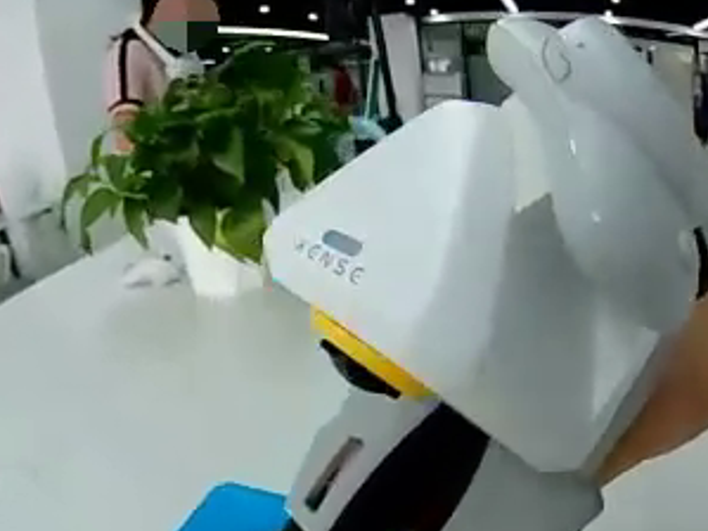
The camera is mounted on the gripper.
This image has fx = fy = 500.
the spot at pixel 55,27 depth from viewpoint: 227 centimeters
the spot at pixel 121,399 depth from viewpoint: 47 centimeters
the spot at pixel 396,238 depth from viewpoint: 8 centimeters
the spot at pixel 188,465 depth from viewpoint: 37 centimeters
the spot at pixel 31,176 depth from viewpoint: 260 centimeters
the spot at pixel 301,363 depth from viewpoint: 51 centimeters
